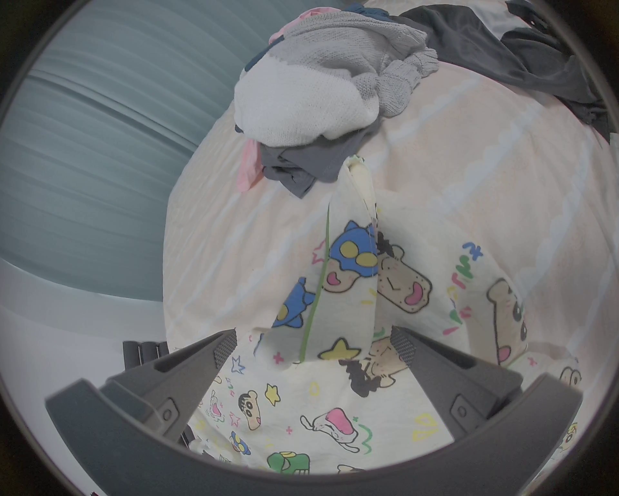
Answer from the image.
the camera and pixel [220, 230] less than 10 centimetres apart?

nope

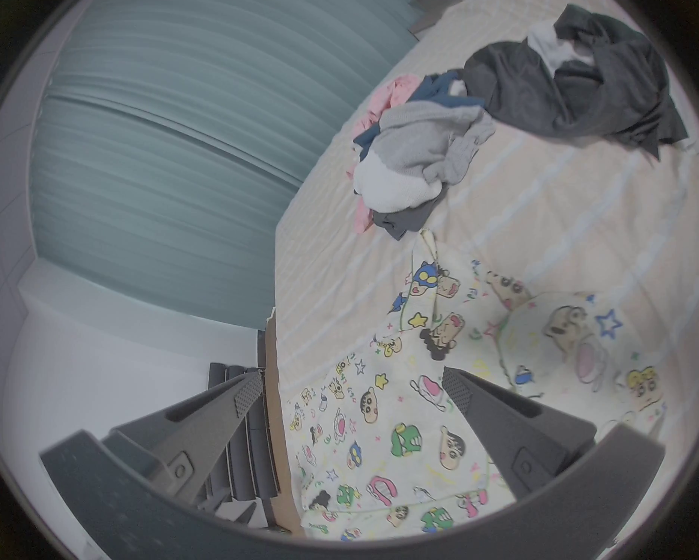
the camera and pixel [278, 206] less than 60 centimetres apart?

nope

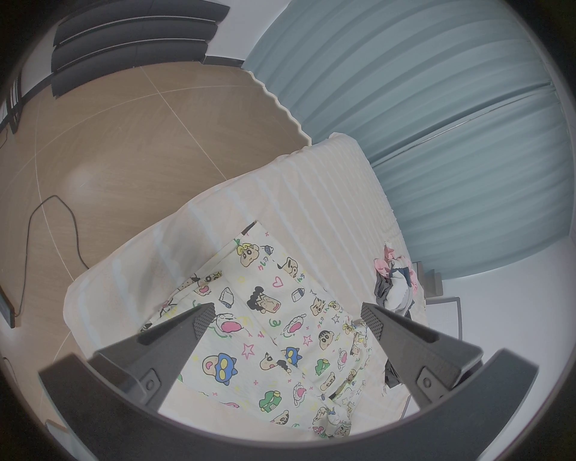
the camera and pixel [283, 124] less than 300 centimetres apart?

yep

